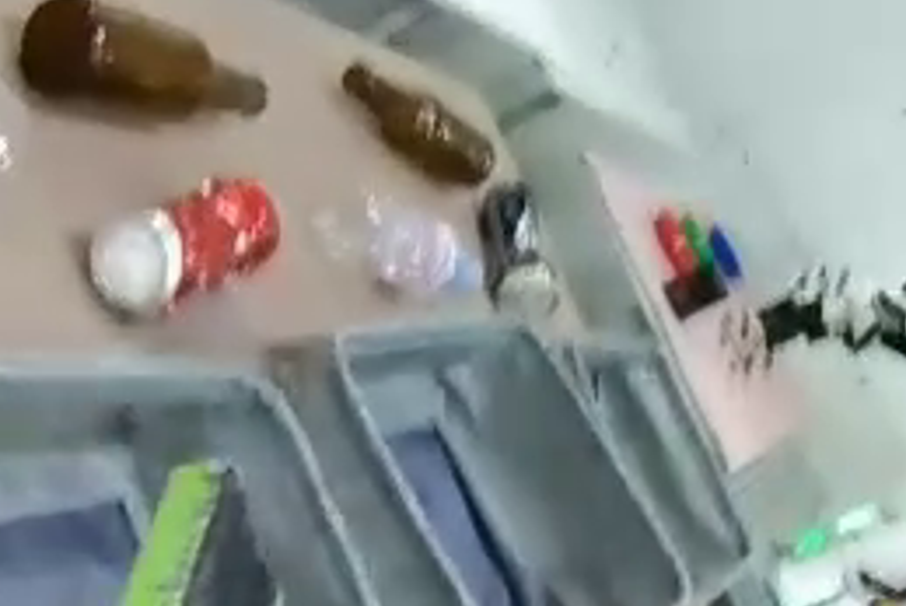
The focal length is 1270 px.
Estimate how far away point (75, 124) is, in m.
0.631
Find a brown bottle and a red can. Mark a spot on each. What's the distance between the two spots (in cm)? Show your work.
Brown bottle: at (82, 54), depth ≈ 60.3 cm
Red can: at (215, 232), depth ≈ 63.3 cm
Offset in the image plane ≈ 11.0 cm
Depth offset = 63.3 − 60.3 = 3.0 cm
Distance = √(offset in the image plane² + depth offset²) = √(11.0² + 3.0²) = 11.4 cm
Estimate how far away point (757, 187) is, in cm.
365.3
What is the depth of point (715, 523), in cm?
111.9
